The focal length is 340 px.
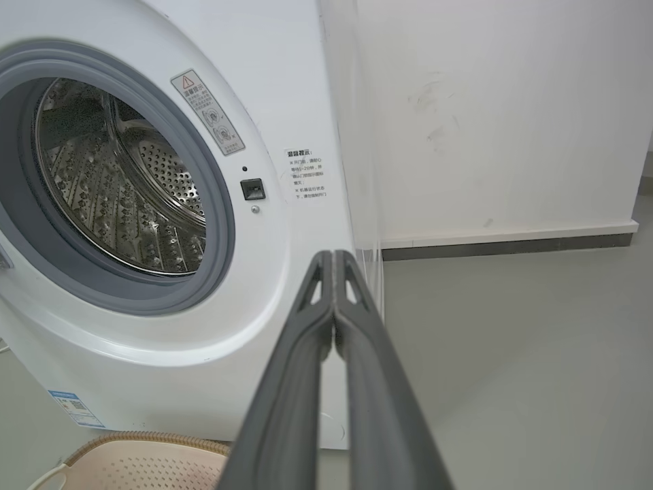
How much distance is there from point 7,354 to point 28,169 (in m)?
0.86

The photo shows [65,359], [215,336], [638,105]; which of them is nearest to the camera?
[215,336]

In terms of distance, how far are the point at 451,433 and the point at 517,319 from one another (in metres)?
0.33

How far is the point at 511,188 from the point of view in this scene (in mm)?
880

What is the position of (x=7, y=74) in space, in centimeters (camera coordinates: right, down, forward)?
(-32.4, -17.3, 32.4)

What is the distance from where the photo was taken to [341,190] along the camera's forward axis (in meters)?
0.32

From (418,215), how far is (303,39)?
0.77 m

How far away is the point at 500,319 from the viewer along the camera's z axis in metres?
0.78

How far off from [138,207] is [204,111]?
55.7 centimetres

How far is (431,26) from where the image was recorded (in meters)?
0.74

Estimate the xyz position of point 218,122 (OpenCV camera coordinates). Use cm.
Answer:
(-10.4, -11.8, 31.9)

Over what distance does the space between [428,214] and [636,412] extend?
60.7 centimetres

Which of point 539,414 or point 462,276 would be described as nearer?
point 539,414

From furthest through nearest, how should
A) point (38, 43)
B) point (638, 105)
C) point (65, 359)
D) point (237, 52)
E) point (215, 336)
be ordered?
point (638, 105)
point (65, 359)
point (215, 336)
point (38, 43)
point (237, 52)

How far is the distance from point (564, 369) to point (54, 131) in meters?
1.01

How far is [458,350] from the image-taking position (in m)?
0.72

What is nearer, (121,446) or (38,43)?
(38,43)

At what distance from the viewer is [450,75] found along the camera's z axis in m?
0.78

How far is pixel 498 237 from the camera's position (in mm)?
940

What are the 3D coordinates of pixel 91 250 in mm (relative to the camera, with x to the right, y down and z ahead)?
(-378, 8, 534)

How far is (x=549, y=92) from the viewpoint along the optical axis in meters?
0.76

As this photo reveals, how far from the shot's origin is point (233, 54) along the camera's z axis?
0.27 metres

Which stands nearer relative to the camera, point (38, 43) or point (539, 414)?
point (38, 43)
